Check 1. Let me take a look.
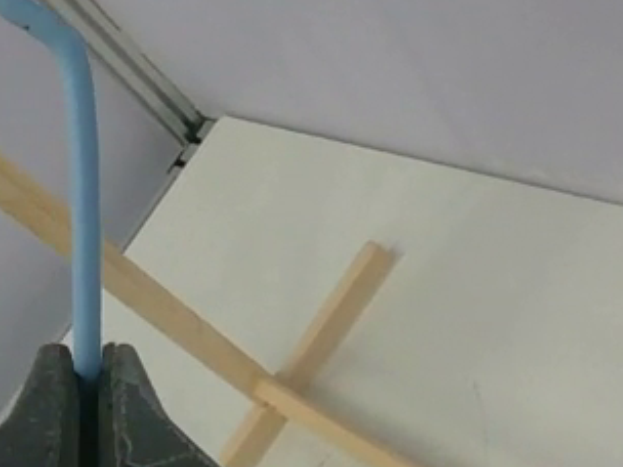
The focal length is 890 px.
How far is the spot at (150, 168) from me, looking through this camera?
The spot at (150, 168) sits about 95.3 cm away.

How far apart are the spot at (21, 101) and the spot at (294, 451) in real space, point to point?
roughly 43.0 cm

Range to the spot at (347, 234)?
Roughly 72.9 cm from the viewpoint.

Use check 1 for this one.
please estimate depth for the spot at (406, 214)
It's 71.3 cm away.

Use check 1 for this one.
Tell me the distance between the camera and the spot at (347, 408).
That's 63.8 cm.

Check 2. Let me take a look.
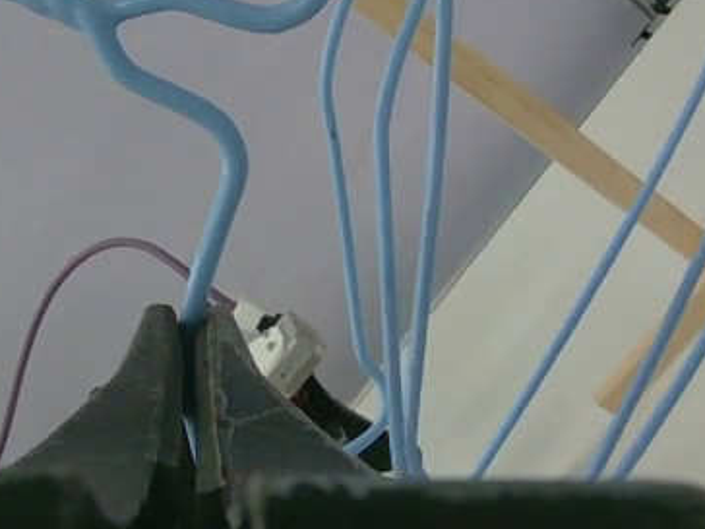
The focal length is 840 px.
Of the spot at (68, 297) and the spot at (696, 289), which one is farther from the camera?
The farther one is the spot at (68, 297).

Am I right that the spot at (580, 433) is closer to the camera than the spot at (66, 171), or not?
yes

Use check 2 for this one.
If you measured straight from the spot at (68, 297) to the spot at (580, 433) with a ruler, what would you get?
~52.3 cm

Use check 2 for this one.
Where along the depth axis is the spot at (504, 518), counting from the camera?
I'd say 3.6 cm.

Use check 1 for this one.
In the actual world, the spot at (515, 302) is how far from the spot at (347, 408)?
I get 13.1 cm.

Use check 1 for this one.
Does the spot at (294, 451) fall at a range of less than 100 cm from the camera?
yes

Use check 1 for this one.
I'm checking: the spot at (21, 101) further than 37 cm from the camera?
yes

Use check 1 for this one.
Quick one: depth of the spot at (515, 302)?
Approximately 62.6 cm.

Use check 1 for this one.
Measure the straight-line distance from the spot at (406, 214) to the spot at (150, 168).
Best guess: 34.6 cm.

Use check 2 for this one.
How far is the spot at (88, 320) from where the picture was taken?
Looks like 90.1 cm.

